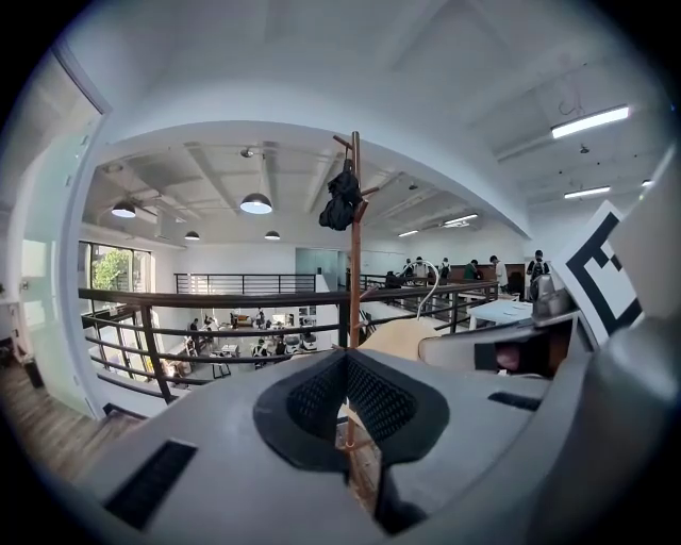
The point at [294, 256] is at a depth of six hundred twenty-five centimetres.
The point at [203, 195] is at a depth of three hundred seventy-four centimetres.
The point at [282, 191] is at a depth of four hundred sixty-eight centimetres.
